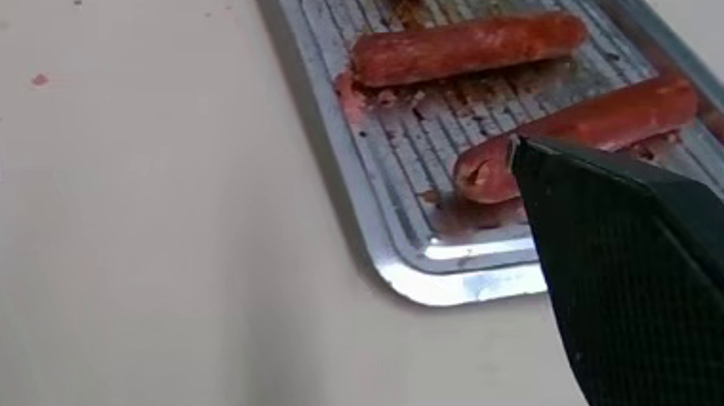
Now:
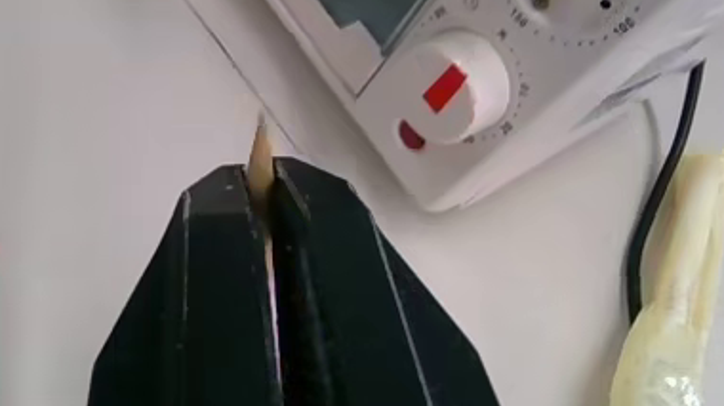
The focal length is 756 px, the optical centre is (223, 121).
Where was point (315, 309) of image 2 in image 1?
on the gripper
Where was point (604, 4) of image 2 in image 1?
out of view
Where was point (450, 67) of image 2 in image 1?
out of view
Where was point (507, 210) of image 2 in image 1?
out of view
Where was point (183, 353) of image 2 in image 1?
on the gripper
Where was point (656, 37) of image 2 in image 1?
out of view
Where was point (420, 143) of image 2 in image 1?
out of view
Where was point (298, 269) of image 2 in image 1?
on the gripper
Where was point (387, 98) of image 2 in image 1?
out of view
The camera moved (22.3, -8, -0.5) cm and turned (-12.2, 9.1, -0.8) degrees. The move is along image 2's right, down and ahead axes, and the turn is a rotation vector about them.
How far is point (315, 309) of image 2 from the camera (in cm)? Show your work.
In image 1: it moves with the camera, so can't triangulate
Estimated depth ≈ 6.7 cm
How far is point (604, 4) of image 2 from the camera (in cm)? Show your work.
In image 1: out of view, so can't triangulate
Estimated depth ≈ 21.6 cm
